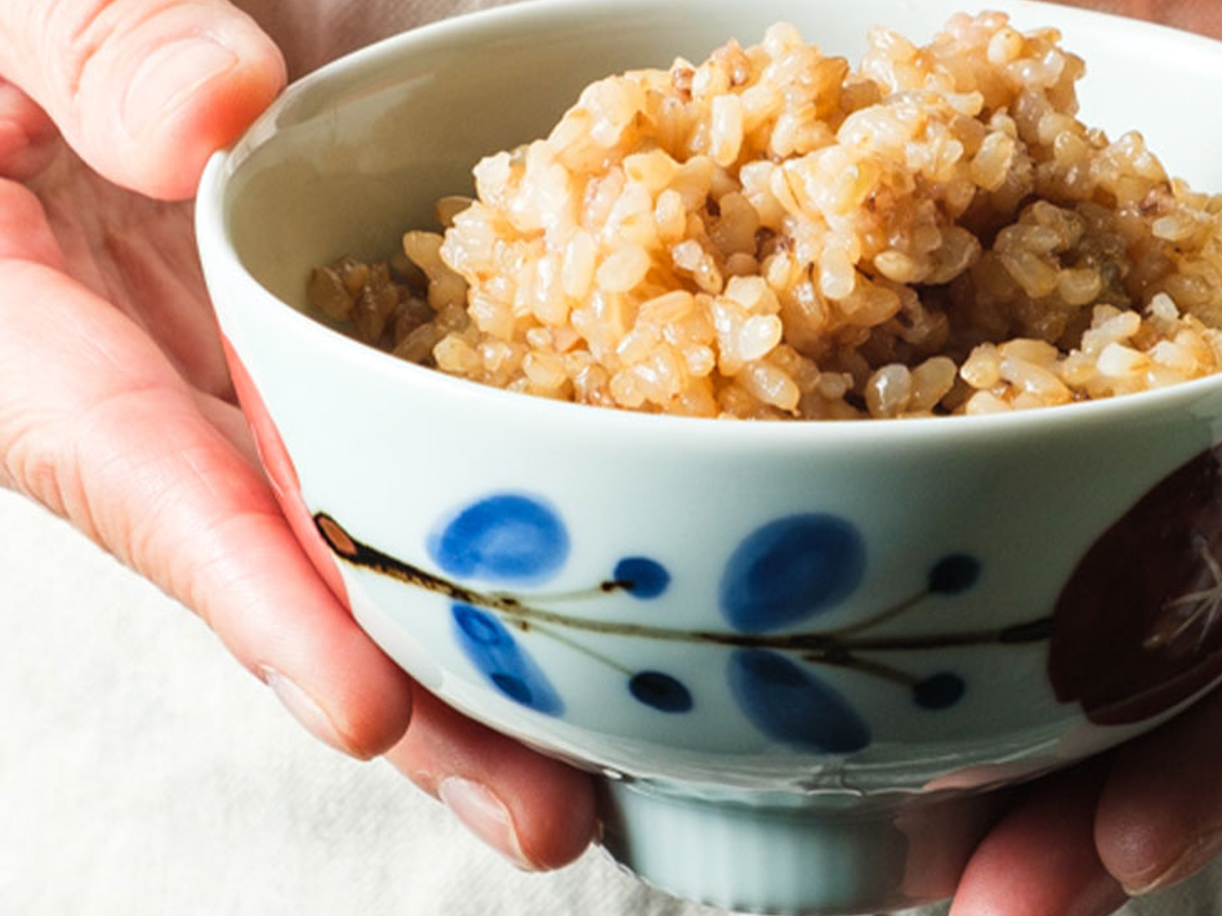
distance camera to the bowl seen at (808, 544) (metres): 0.245
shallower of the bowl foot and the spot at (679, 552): spot at (679, 552)
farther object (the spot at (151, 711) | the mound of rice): spot at (151, 711)
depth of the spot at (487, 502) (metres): 0.250
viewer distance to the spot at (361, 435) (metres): 0.256
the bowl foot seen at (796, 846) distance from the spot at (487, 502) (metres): 0.064
